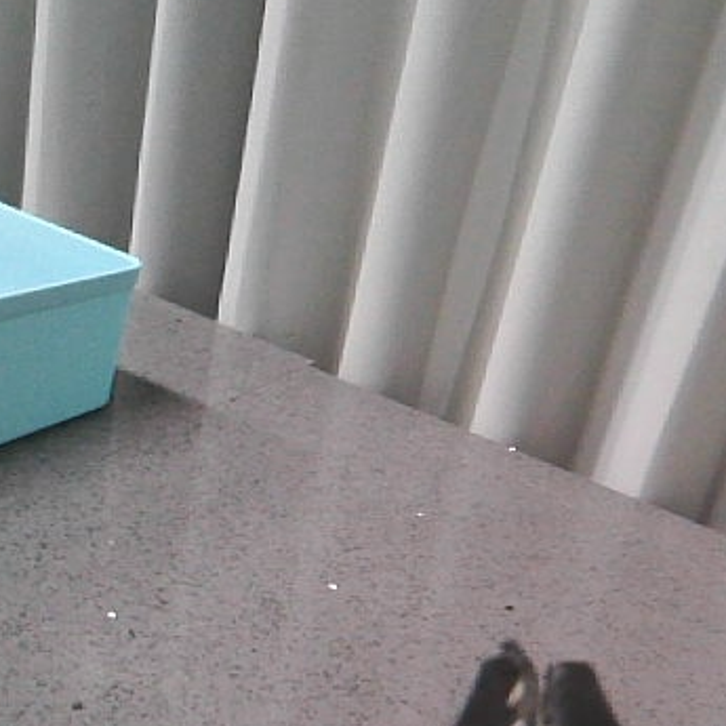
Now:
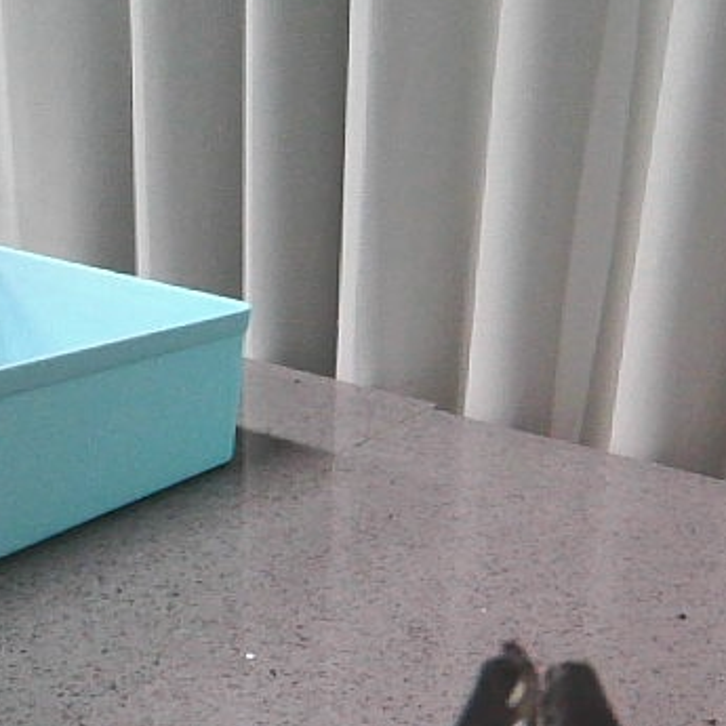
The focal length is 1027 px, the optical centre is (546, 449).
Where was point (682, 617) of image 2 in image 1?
[509, 608]
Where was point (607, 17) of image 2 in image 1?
[517, 28]
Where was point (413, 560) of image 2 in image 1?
[273, 529]
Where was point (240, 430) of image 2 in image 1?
[118, 372]
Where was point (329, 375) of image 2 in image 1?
[210, 317]
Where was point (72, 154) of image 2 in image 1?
out of view
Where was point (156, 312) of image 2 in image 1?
[48, 256]
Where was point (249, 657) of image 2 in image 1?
[110, 616]
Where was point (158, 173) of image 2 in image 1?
[56, 90]
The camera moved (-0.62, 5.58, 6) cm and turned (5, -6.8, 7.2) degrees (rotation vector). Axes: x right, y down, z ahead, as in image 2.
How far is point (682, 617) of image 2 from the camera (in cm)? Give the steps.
Same point in image 1: (509, 608)
Lens distortion: small
Corrected for the turn = (509, 608) rotated by (-5, 6.8, -7.2) degrees = (658, 698)
Disparity in y = 698 - 617 = 81 px
Pixels from centre = 698 - 449 = 249 px
Depth = (focal length * move down - pixels from centre * move ahead) / disparity = (1027 * 5.58 - 249 * 6) / 81 = (5730.66 - 1494) / 81 = 4236.66 / 81 = 52.3 cm
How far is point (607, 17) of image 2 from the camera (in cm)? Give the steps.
Same point in image 1: (517, 28)
Lens distortion: small
Corrected for the turn = (517, 28) rotated by (-5, 6.8, -7.2) degrees = (592, 128)
Disparity in y = 128 - 17 = 111 px
Pixels from centre = 128 - 449 = -321 px
Depth = (focal length * move down - pixels from centre * move ahead) / disparity = (1027 * 5.58 - (-321) * 6) / 111 = (5730.66 - (-1926)) / 111 = 7656.66 / 111 = 69.0 cm
